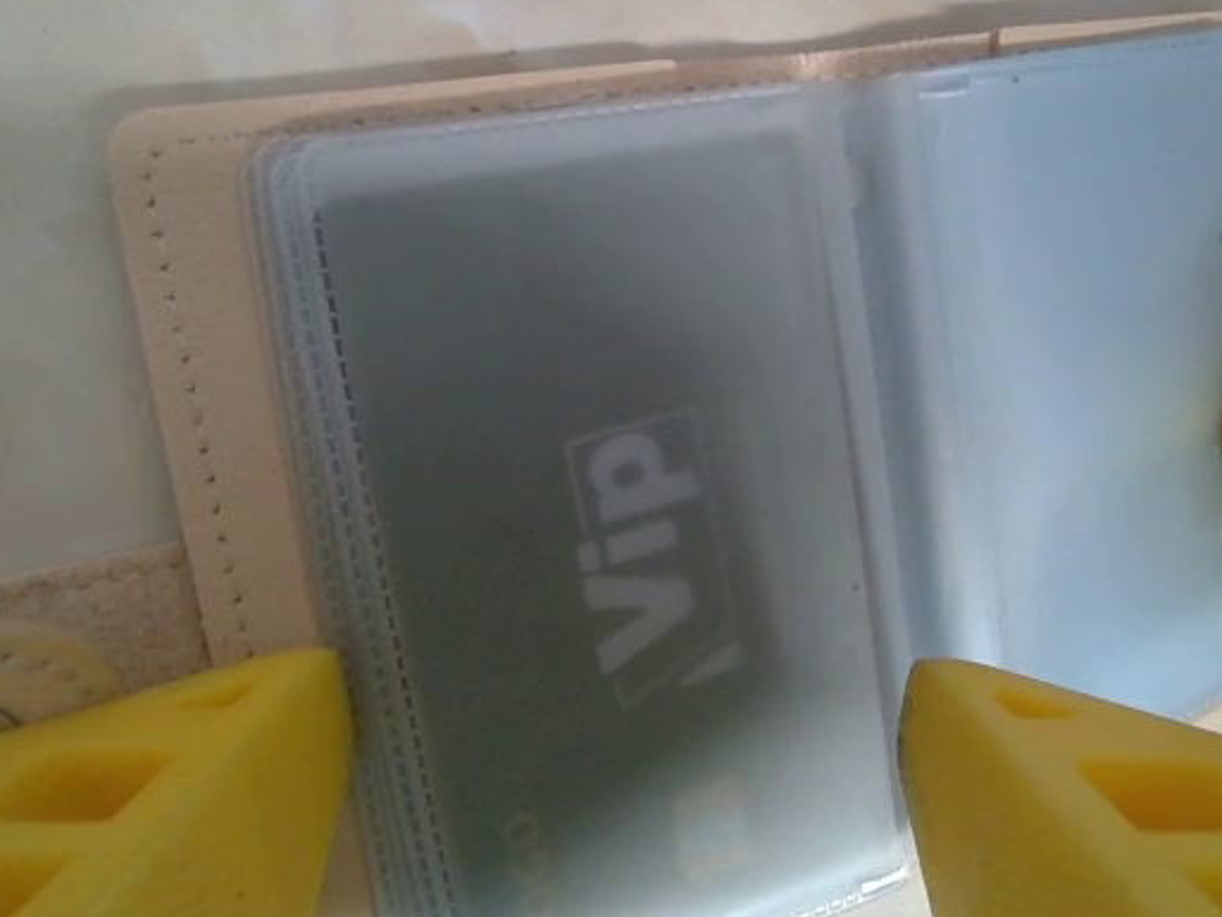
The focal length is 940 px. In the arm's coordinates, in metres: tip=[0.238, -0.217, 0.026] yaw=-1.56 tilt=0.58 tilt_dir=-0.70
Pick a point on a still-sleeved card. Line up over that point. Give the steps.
Still-sleeved card: at (563, 494)
Spot straight below the gripper: (601, 678)
Gap right in the picture: about -0.004 m
Gap up in the picture: about 0.020 m
Picture right, in the arm's axes = (cos(yaw), sin(yaw)) = (cos(-1.56), sin(-1.56)) = (0.011, -1.000)
Picture up, in the arm's axes = (-sin(yaw), cos(yaw)) = (1.000, 0.011)
Move = gap right * picture right + gap up * picture up = -0.004 * (0.011, -1.000) + 0.020 * (1.000, 0.011) = (0.020, 0.004) m
Goal = tip + move = (0.238, -0.217) + (0.020, 0.004) = (0.258, -0.213) m
Distance to move = sqrt(0.020^2 + 0.004^2) = 0.02040 m
Lined up already (within 0.02 m)? 0.02040 >= 0.02, so no
